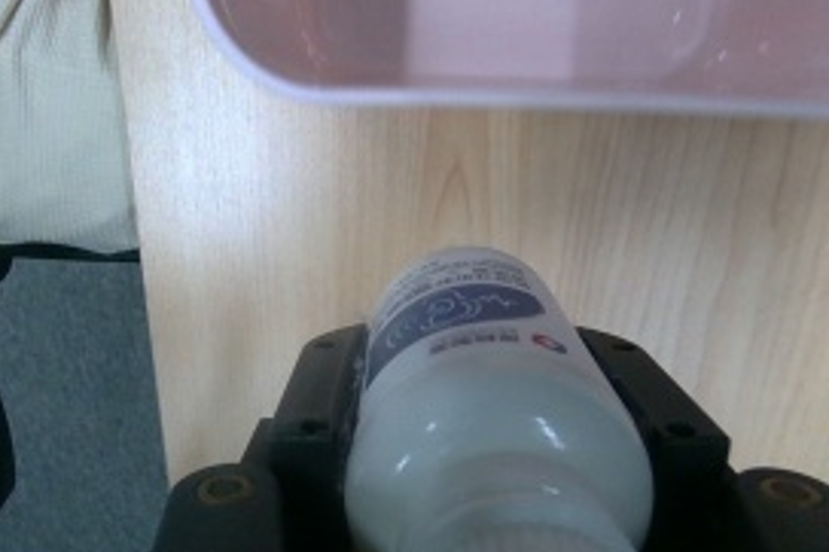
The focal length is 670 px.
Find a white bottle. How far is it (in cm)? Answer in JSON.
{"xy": [498, 489], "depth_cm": 6.3}
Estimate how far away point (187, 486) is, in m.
0.072
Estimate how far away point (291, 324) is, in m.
0.279
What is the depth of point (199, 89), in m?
0.245
